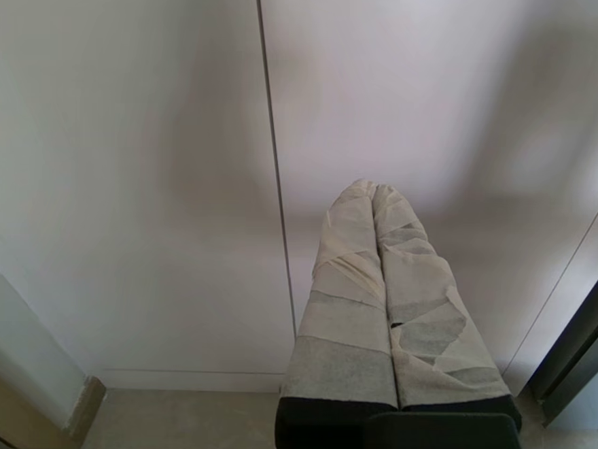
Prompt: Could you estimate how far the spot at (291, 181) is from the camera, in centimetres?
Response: 57.7 cm

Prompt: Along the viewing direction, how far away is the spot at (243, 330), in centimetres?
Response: 85.4 cm

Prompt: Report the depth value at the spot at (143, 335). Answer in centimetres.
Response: 88.2 cm

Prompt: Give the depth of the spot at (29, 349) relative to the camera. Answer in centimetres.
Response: 81.5 cm

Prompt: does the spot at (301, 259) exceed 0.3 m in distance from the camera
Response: yes

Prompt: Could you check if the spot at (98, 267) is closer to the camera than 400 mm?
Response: no

